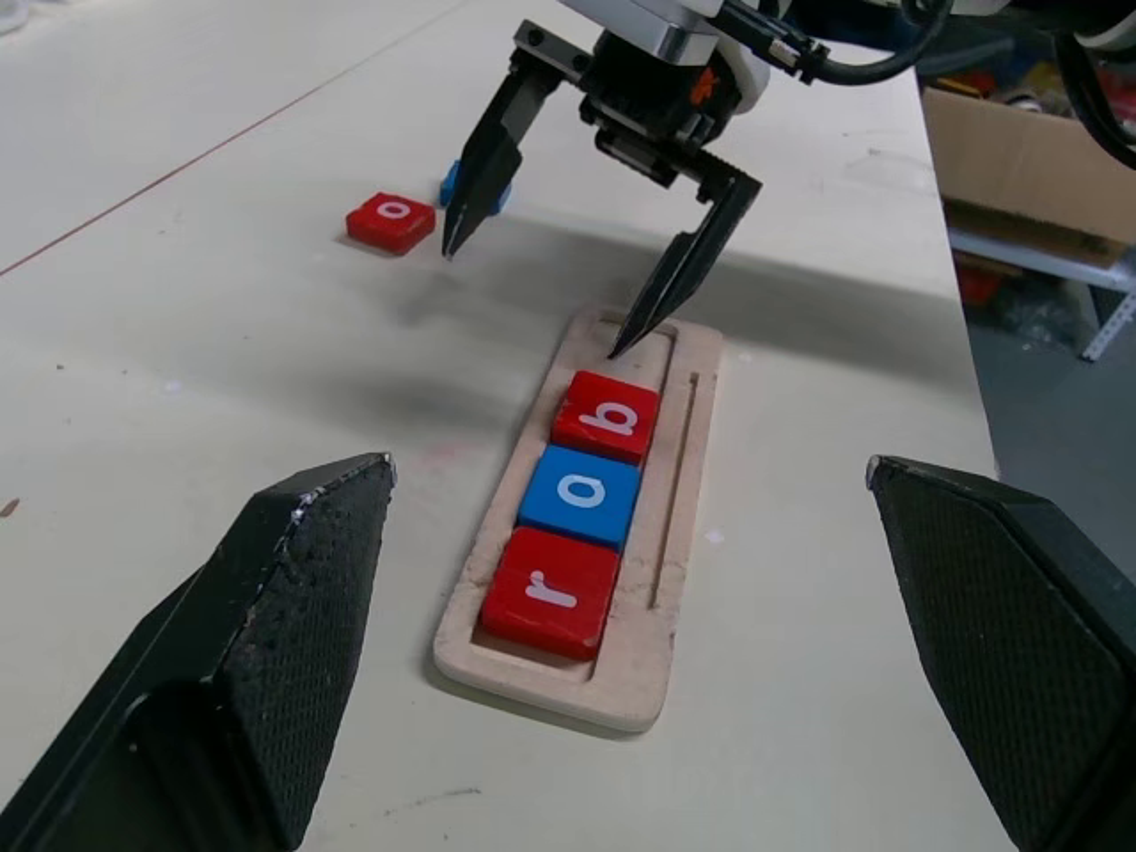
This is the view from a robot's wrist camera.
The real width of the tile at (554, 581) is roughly 0.03 metres.
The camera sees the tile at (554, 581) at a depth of 0.19 metres.
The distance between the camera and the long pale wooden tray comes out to 0.17 metres.
